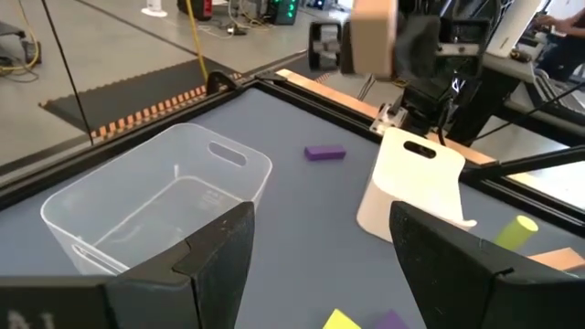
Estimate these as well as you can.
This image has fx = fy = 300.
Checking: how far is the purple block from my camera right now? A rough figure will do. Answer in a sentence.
I'd estimate 53 centimeters.

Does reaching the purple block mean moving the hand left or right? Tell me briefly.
Right, no doubt.

